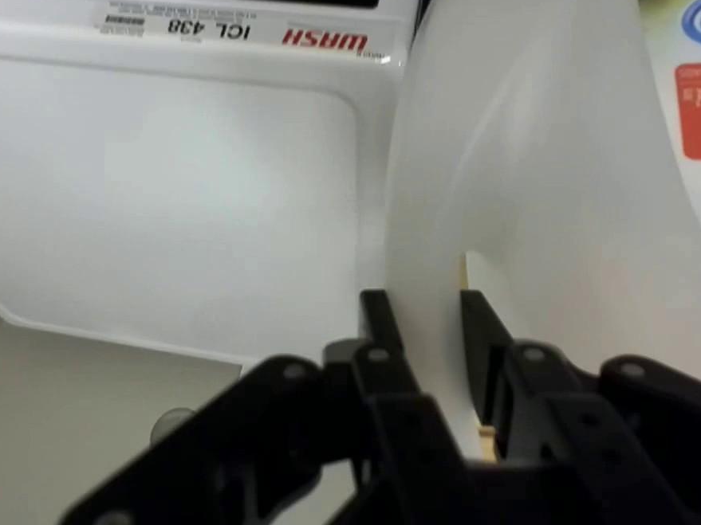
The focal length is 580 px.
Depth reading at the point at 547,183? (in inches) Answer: 7.5 in.
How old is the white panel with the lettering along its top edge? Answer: I can't tell its age from the photo.
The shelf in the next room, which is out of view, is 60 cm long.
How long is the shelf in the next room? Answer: The shelf in the next room is 60 cm long.
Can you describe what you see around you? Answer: My black gripper is in front of a curved, whitish, slightly translucent surface. To the left is a smooth white panel with upside-down lettering along its top edge, and a plain greyish surface lies below it. Part of something pale with red and blue markings shows at the upper right.
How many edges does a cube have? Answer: Twelve edges
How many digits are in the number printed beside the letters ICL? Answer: Three digits
